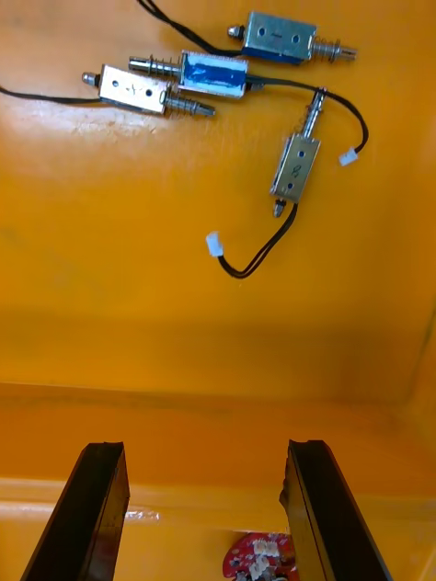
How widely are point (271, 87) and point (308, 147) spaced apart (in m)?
0.035

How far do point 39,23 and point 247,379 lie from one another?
0.719 feet

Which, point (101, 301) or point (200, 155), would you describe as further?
point (101, 301)

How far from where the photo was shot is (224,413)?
231 mm

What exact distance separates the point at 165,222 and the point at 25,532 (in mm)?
273

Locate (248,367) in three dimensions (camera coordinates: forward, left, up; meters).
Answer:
(0.231, -0.019, -0.049)

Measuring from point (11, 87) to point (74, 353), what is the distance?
148 millimetres

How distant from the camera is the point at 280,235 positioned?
0.199 metres

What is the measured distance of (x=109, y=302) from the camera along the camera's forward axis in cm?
21.1

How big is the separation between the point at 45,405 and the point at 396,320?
22.2 centimetres

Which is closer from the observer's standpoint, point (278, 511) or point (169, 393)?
point (278, 511)

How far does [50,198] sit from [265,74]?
12.6cm

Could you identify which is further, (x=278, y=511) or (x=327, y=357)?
(x=327, y=357)

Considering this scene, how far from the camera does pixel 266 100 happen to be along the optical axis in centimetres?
17.4

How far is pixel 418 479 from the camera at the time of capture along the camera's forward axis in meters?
0.196

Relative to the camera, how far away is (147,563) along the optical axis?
0.978ft

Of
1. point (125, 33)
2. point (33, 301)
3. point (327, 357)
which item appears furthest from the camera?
point (327, 357)

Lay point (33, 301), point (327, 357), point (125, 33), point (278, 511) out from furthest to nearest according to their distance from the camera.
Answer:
point (327, 357) → point (33, 301) → point (278, 511) → point (125, 33)

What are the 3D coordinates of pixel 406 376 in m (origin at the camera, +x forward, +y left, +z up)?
(0.238, -0.122, -0.056)

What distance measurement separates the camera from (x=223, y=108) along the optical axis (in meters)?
0.175

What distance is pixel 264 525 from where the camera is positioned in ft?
0.628

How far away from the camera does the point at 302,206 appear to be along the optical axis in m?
0.194

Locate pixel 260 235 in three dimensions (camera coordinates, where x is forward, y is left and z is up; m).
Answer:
(0.199, -0.023, 0.030)
